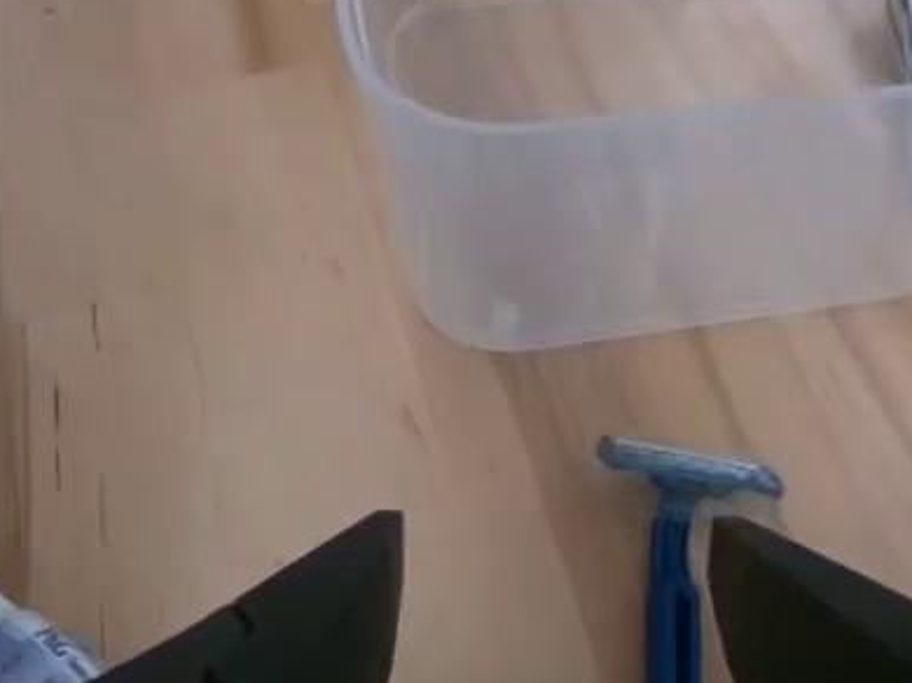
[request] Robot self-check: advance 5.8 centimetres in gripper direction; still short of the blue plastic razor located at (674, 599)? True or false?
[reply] false
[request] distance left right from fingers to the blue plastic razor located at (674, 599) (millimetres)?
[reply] 26 millimetres to the right, approximately.
